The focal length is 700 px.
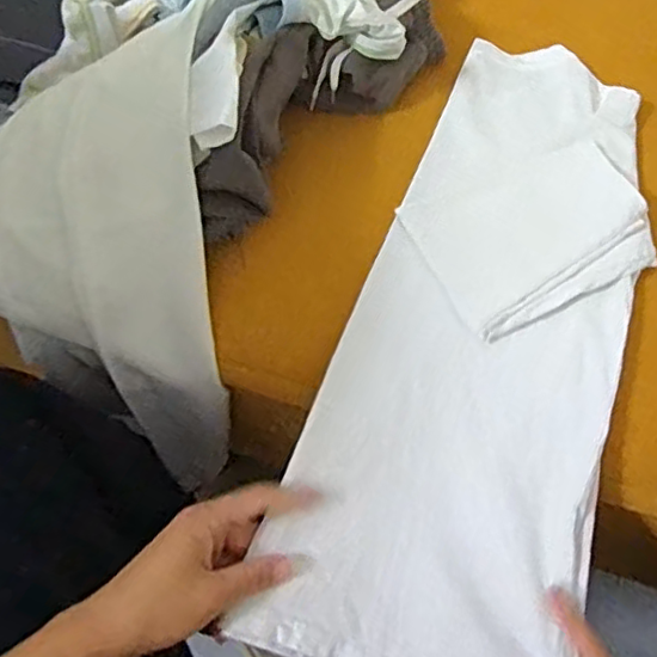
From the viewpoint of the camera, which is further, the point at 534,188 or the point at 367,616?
the point at 534,188

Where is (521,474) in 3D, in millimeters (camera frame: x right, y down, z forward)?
(143, 102, 524)

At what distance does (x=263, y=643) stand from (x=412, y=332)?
21.7cm

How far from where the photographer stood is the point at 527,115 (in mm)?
630

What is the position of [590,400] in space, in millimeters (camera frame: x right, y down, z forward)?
(199, 53, 523)

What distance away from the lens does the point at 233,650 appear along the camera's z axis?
32.63 inches

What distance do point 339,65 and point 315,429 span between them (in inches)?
12.19

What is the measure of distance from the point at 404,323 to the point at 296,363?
9.5cm

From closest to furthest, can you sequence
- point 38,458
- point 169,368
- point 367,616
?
point 367,616, point 38,458, point 169,368

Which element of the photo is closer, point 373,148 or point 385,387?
point 385,387

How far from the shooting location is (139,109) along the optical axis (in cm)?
54.8

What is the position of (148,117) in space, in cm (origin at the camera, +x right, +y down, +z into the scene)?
(-13.5, -16.4, 54.3)

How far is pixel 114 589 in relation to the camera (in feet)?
1.56

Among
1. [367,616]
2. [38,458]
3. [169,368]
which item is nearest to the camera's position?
[367,616]

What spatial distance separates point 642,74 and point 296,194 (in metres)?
0.39

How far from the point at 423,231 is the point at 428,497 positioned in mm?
206

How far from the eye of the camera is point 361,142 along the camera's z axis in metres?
0.63

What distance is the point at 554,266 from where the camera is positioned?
0.56 metres

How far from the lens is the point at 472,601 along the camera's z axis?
507 mm

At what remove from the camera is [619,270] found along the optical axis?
1.804 ft

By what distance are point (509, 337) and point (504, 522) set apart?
130mm

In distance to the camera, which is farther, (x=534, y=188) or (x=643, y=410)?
(x=534, y=188)

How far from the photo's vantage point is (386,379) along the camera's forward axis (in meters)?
0.55
